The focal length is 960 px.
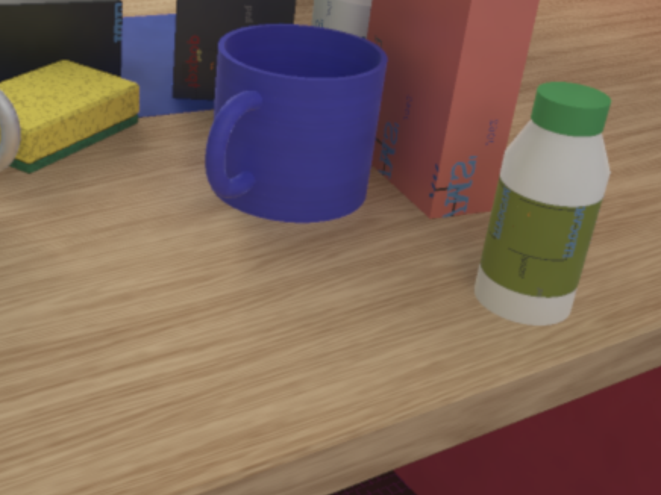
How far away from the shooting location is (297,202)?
50.5cm

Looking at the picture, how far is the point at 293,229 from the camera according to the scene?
50.5cm

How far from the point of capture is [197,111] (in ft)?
2.055

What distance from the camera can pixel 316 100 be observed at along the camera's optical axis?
47.7 cm

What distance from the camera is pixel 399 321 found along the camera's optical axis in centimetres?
44.3

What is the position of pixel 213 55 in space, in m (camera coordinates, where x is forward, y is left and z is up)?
(0.627, 0.077, 0.127)

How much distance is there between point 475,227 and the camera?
0.530m

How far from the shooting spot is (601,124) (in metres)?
0.418

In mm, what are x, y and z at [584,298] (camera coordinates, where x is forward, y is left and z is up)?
(481, -119, -24)

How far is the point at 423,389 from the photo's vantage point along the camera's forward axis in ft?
1.322

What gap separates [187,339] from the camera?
1.345ft

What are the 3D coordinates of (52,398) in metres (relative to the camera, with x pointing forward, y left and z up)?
(0.365, 0.107, -0.059)
